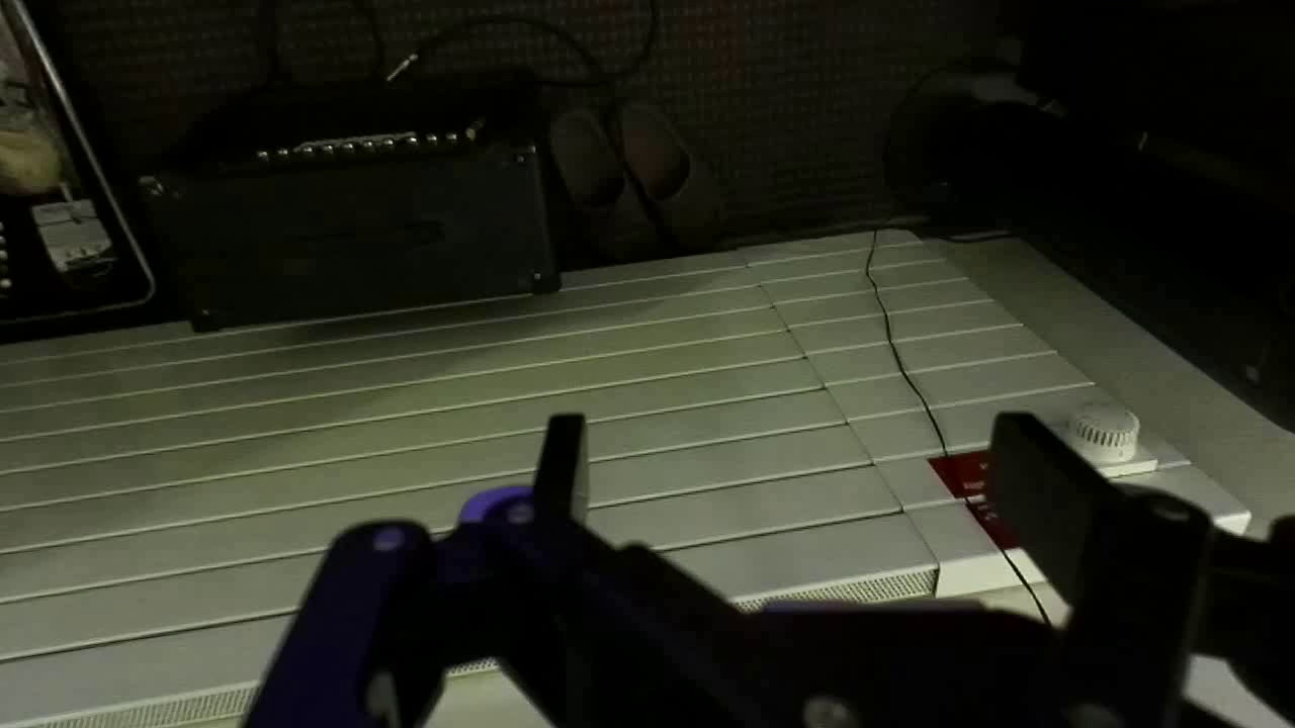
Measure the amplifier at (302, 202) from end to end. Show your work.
Actual size ≈ 48.0 cm
Edges: (149, 219), (550, 175)
Size in the image = √((550 − 149)² + (219 − 175)²) = 403 px
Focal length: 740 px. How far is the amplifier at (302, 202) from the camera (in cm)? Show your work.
Depth = focal length × actual size ÷ size in the image = 740 × 48.0 ÷ 403 = 88.1 cm
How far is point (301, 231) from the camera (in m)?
0.923
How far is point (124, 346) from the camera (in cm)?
115.4
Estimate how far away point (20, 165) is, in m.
1.111
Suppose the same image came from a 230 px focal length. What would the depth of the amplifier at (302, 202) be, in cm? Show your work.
Depth = focal length × actual size ÷ size in the image = 230 × 48.0 ÷ 403 = 27.4 cm
